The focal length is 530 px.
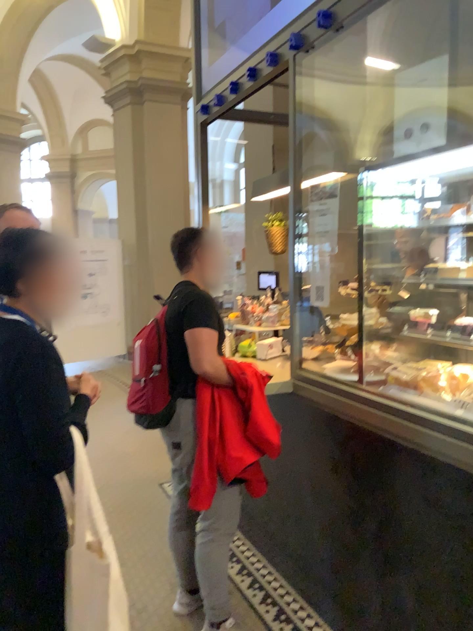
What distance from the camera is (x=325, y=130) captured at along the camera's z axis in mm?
3893

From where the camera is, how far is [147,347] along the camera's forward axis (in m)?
2.14

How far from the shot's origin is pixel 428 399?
5.83ft

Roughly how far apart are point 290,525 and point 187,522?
19.7 inches

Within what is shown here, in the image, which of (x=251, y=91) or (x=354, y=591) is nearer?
(x=354, y=591)

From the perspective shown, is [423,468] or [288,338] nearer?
[423,468]

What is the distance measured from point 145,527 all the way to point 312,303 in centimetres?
171

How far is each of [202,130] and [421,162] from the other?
1.80 metres

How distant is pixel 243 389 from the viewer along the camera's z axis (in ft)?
6.80

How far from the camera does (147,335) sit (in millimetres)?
2145

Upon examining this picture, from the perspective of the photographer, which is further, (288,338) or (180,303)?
(288,338)

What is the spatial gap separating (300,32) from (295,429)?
5.62 feet

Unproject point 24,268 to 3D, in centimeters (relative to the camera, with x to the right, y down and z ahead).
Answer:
(-54, -11, 134)

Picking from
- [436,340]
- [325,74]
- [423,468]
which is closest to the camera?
[423,468]

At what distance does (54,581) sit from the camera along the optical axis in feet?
4.49

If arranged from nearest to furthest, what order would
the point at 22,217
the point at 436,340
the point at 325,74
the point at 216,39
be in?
the point at 22,217
the point at 436,340
the point at 216,39
the point at 325,74

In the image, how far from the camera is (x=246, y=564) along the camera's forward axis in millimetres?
2658

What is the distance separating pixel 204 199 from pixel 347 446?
6.28 ft

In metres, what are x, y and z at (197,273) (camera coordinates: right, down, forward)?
(-0.18, -0.17, 2.29)

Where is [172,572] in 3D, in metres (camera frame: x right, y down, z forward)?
(-0.32, 1.26, 2.57)

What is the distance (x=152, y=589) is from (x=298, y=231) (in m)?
1.78

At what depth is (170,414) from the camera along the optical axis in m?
2.15

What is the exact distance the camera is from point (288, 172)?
2.33 metres
